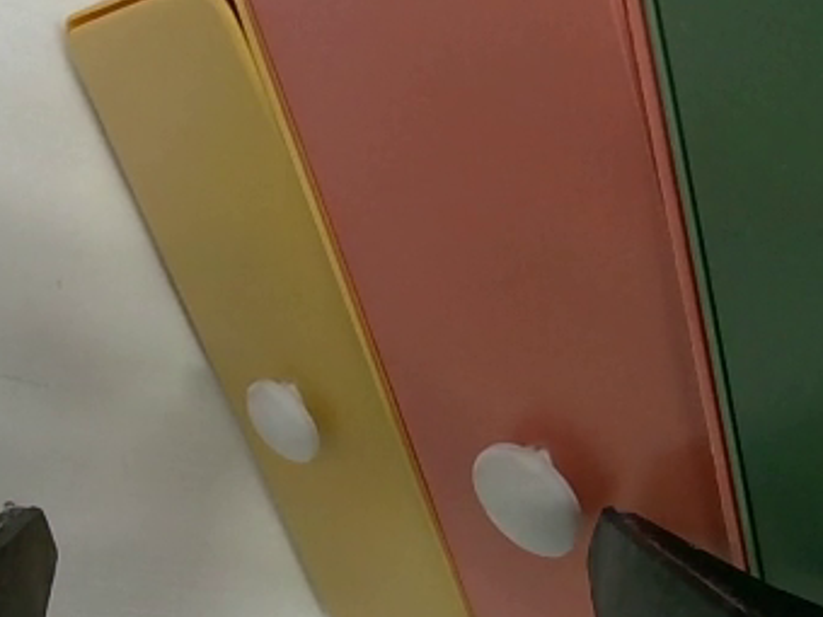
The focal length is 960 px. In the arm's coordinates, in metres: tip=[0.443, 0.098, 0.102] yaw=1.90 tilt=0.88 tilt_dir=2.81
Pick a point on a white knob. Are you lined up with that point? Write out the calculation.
White knob: at (528, 499)
Where the gripper would land if it went straight down: (70, 416)
Error right in the picture ≈ 0.030 m
Error up in the picture ≈ 0.002 m
Picture right, in the arm's axes = (cos(yaw), sin(yaw)) = (cos(1.90), sin(1.90)) = (-0.323, 0.946)
Picture up, in the arm's axes = (-sin(yaw), cos(yaw)) = (-0.946, -0.323)
Move = error right × picture right + error up × picture up = 0.030 × (-0.323, 0.946) + 0.002 × (-0.946, -0.323) = (-0.012, 0.028) m
Goal = tip + move = (0.443, 0.098) + (-0.012, 0.028) = (0.431, 0.126) m
Distance to move = √((-0.012)² + 0.028²) = 0.030 m
Lined up (within 0.02 m)? 0.030 ≥ 0.02, so no
